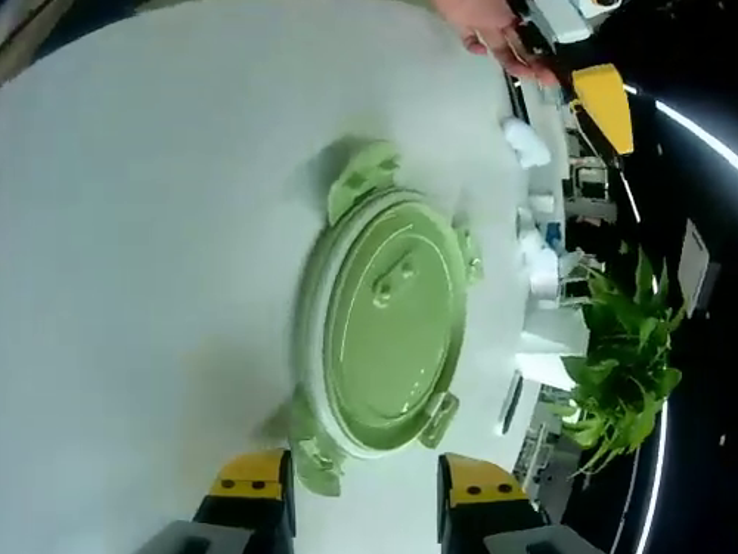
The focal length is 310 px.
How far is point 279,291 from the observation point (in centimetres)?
11.9

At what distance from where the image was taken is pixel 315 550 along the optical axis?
0.436 ft

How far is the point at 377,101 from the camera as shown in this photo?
15.9cm

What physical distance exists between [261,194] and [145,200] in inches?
1.76

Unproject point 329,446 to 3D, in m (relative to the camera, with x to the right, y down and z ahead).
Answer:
(-0.019, 0.081, 0.134)

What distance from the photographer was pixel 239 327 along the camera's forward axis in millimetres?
105

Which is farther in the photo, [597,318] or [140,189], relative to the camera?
[597,318]

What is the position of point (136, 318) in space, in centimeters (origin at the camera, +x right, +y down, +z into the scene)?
(-7.0, 1.0, 7.4)

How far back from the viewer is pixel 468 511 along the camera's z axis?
6.3 cm

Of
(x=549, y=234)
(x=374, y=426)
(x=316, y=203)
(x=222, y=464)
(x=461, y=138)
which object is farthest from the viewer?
(x=549, y=234)

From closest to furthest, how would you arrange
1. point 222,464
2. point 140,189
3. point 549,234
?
point 140,189
point 222,464
point 549,234

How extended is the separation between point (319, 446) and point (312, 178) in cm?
11.8

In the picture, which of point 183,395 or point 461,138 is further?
point 461,138

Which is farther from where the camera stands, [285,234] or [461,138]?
[461,138]

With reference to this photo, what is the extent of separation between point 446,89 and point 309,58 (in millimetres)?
157

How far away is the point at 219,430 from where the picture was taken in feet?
0.31

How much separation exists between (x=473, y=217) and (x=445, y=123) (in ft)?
0.31

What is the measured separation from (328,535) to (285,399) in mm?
109

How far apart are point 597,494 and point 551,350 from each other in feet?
17.26

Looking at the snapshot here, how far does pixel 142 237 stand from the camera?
0.08 metres

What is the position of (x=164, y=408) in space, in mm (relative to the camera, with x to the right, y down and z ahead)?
(-68, 41, 80)

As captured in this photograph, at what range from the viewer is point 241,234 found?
104 millimetres

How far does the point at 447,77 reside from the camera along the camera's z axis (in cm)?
23.3
